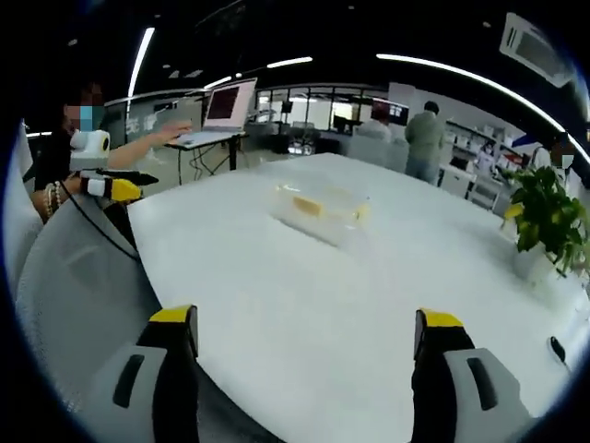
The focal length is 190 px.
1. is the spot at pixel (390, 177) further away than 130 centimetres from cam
No
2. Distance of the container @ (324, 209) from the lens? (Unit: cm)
33.6 centimetres
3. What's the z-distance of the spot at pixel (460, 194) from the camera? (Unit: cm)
210.3 centimetres
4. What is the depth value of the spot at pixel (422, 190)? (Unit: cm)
77.8 centimetres
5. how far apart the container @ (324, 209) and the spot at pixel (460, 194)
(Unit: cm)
287.0 centimetres
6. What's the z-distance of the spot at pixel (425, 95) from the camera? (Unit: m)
3.845 metres
